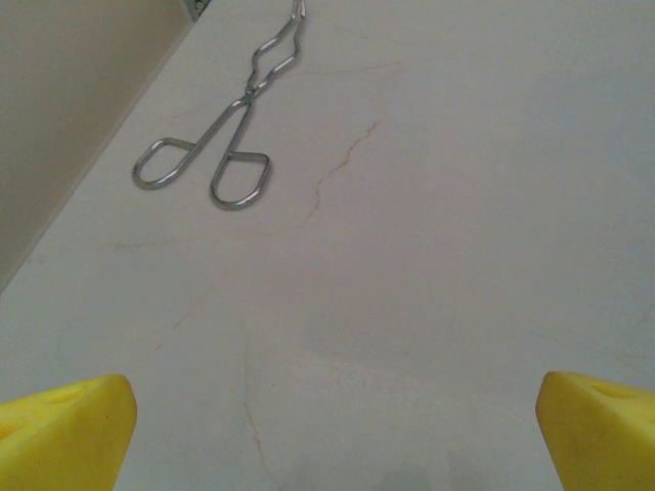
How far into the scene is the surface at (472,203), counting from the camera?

0.236 metres.

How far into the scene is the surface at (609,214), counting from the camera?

0.219 metres.

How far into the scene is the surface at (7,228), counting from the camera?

0.305 metres.

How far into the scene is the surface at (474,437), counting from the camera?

0.172 metres.

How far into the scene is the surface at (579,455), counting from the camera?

0.079 metres.

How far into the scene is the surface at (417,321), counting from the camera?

0.203 metres.

